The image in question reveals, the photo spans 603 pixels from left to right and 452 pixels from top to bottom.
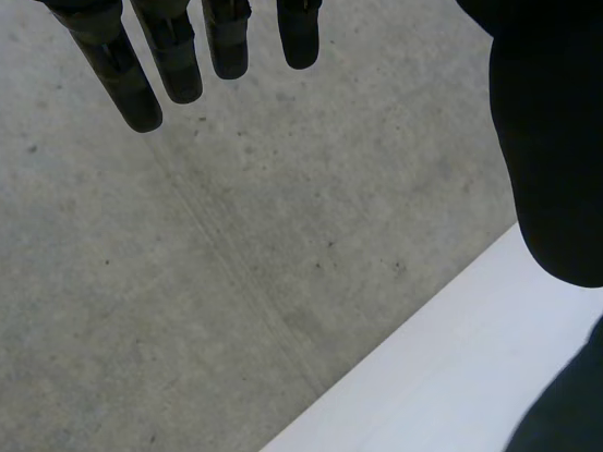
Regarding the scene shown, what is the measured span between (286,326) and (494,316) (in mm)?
276

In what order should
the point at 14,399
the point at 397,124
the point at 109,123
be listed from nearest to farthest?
the point at 14,399 < the point at 109,123 < the point at 397,124

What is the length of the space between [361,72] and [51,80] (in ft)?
1.527

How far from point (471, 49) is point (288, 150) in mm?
445

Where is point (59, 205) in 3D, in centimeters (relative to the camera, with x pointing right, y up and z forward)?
(-30.7, 2.6, 54.7)

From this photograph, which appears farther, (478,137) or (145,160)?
(478,137)

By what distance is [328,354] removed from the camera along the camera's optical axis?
2.045 ft

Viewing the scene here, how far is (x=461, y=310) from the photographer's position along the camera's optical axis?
0.572 metres

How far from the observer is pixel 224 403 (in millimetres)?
567

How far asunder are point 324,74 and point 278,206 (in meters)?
0.240

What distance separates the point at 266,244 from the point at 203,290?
0.360 ft

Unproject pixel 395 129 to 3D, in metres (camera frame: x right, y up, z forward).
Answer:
(0.160, 0.166, 0.728)

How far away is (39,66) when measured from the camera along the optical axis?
0.569m

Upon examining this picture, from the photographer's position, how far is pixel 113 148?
0.580 meters

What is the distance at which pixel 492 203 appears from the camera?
0.767 m

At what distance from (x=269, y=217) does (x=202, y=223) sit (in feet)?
0.320

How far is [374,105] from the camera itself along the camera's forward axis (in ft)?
2.373

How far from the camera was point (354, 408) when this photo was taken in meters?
0.506

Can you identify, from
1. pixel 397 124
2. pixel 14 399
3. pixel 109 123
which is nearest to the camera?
pixel 14 399

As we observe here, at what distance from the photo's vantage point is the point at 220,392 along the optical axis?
0.568m

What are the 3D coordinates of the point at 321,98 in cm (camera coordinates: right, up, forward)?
(3.2, 20.7, 69.3)

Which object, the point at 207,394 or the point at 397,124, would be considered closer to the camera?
the point at 207,394

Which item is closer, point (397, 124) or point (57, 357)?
point (57, 357)
